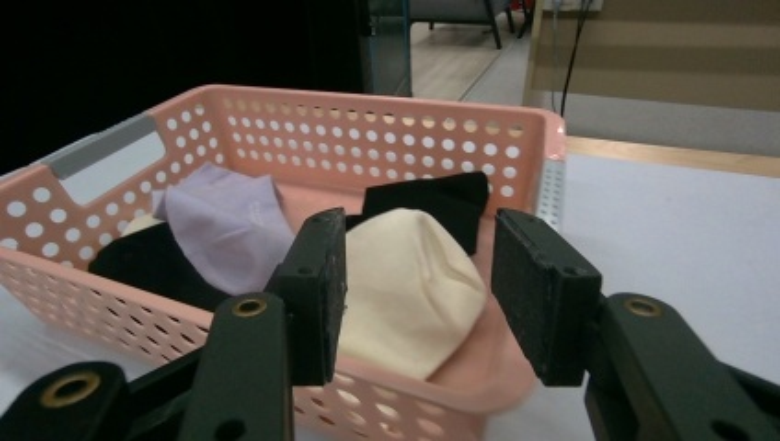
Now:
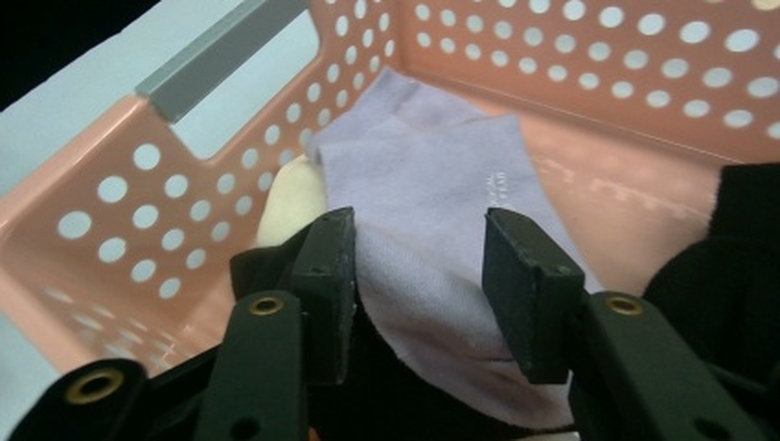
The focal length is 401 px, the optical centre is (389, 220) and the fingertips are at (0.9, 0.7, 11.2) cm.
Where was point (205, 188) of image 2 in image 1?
[78, 221]
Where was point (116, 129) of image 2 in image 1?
[24, 177]
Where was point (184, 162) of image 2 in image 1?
[66, 203]
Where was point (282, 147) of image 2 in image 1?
[136, 207]
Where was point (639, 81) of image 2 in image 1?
[349, 162]
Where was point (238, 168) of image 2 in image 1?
[103, 213]
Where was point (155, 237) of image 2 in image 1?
[38, 245]
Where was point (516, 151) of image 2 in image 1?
[268, 192]
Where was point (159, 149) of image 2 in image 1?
[50, 192]
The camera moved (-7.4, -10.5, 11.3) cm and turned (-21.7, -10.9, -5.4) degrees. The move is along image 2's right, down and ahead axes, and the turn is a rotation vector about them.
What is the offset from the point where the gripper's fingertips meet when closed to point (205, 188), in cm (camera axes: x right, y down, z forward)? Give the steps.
In image 1: (78, 221)
Lens distortion: small
Without the rotation = (78, 221) rotated by (21.7, 10.9, 5.4) degrees = (175, 45)
Shift in y = 45 - 188 = -143 px
Pixels from centre = 45 - 220 = -175 px
Depth = (focal length * move down - pixels from centre * move ahead) / shift = (401 * (-10.5) - (-175) * 11.3) / (-143) = (-4210.5 - (-1977.5)) / (-143) = -2233 / (-143) = 15.6 cm
Right of the camera = (x - centre x) * depth / focal length = (205 - 389) * 15.6 / 401 = -7.2 cm
Down from the camera = (y - centre y) * depth / focal length = (188 - 220) * 15.6 / 401 = -1.2 cm
From the fingertips = (right, down, depth) - fingertips = (-7.2, -1.2, 15.6) - (0.9, 0.7, 11.2) = (-8.1, -1.9, 4.4) cm
Is that point where the fingertips would close? no
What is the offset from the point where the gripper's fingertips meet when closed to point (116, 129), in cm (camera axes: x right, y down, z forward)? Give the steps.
In image 1: (24, 177)
Lens distortion: small
Without the rotation = (24, 177) rotated by (21.7, 10.9, 5.4) degrees = (122, -4)
Shift in y = -4 - 129 = -133 px
Pixels from centre = -4 - 220 = -224 px
Depth = (focal length * move down - pixels from centre * move ahead) / shift = (401 * (-10.5) - (-224) * 11.3) / (-133) = (-4210.5 - (-2531.2)) / (-133) = -1679.3 / (-133) = 12.6 cm
Right of the camera = (x - centre x) * depth / focal length = (116 - 389) * 12.6 / 401 = -8.6 cm
Down from the camera = (y - centre y) * depth / focal length = (129 - 220) * 12.6 / 401 = -2.9 cm
From the fingertips = (right, down, depth) - fingertips = (-8.6, -2.9, 12.6) - (0.9, 0.7, 11.2) = (-9.5, -3.6, 1.4) cm
Is that point where the fingertips would close? no
